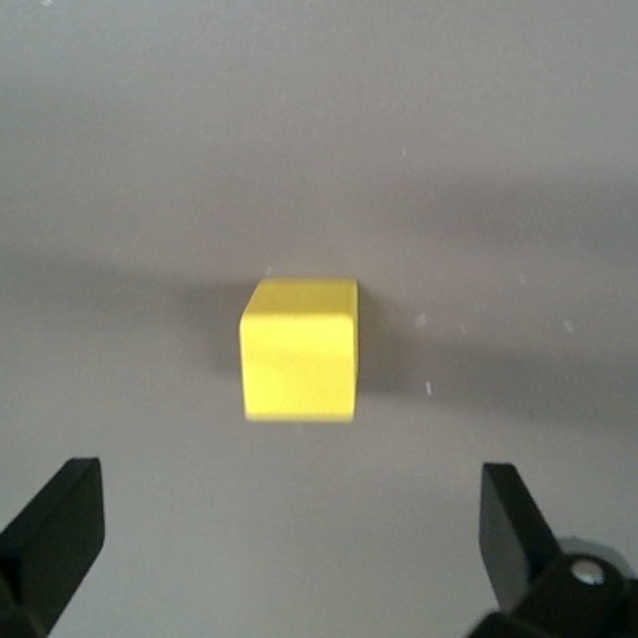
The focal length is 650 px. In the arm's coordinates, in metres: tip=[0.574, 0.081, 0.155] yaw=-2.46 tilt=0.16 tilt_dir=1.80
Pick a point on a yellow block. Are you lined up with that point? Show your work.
Yellow block: at (297, 323)
Going straight down, the gripper lands at: (330, 316)
Error right in the picture ≈ -0.014 m
Error up in the picture ≈ -0.001 m
Picture right, in the arm's axes = (cos(yaw), sin(yaw)) = (cos(-2.46), sin(-2.46)) = (-0.777, -0.630)
Picture up, in the arm's axes = (-sin(yaw), cos(yaw)) = (0.630, -0.777)
Move = error right * picture right + error up * picture up = -0.014 * (-0.777, -0.630) + (-0.001) * (0.630, -0.777) = (0.010, 0.010) m
Target = tip + move = (0.574, 0.081) + (0.010, 0.010) = (0.584, 0.091) m
Distance to move = sqrt(0.010^2 + 0.010^2) = 0.014 m
Lined up (within 0.02 m)? 0.014 < 0.02, so yes
